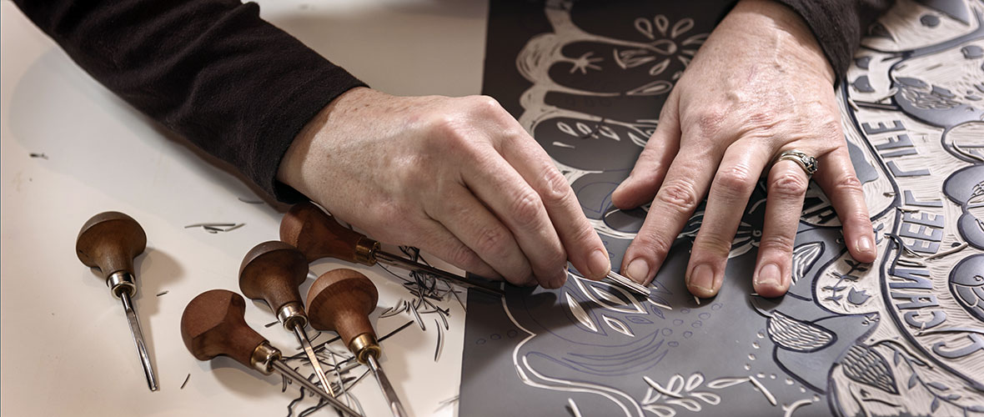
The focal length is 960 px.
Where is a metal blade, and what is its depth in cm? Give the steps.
Pixel: (438, 273)
Endpoints: (373, 253), (504, 293)
Size in pixels = sqrt((504 - 373)^2 + (293 - 253)^2) = 137 px
Physical size: about 7.7 cm
Depth = focal length * physical size / size in pixels = 960 * 7.7 / 137 = 54.0 cm
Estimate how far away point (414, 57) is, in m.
0.695
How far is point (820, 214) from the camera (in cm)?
55.4
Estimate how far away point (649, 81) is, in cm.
65.9
